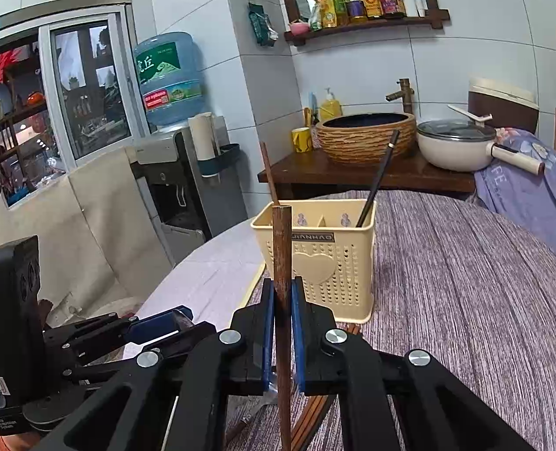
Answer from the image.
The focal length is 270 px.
Measured from the camera, the farther of point (194, 122) and point (168, 250) is point (168, 250).
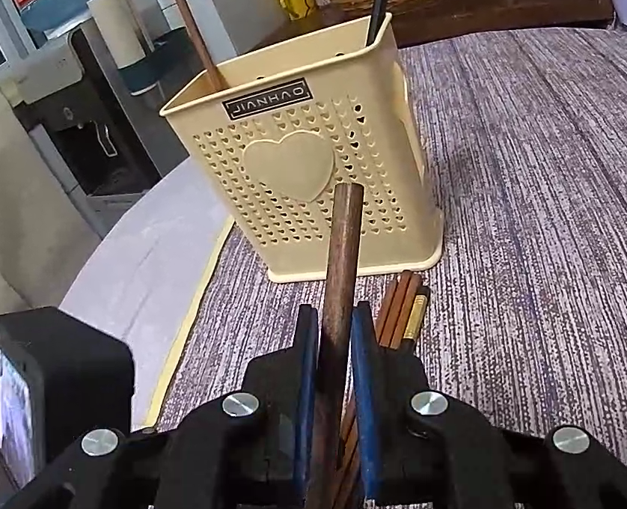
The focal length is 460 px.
Measured from the camera, the farther of point (538, 40) and point (443, 220) is point (538, 40).
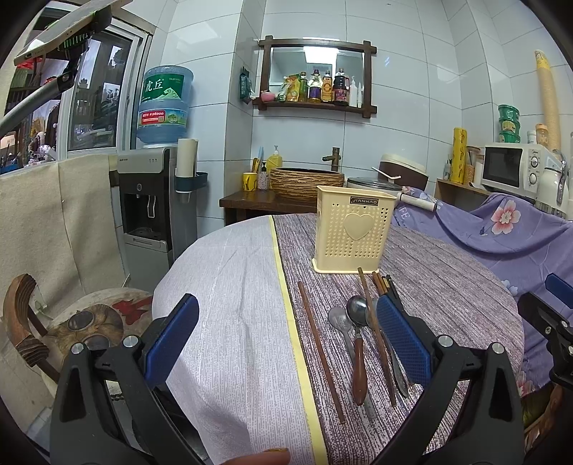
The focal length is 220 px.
Measured from the camera, the farther of point (201, 359) and point (288, 108) is point (288, 108).
